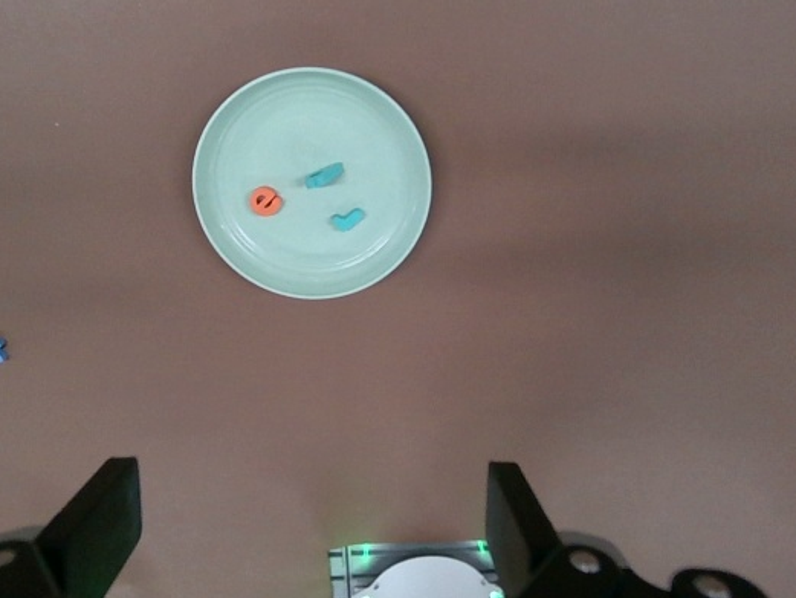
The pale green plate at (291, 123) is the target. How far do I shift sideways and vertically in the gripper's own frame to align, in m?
0.042 m left, 0.134 m up
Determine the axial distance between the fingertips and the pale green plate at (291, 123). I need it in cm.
34.4 cm
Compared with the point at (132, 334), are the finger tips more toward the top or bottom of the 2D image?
bottom
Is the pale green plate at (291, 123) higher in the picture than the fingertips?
yes
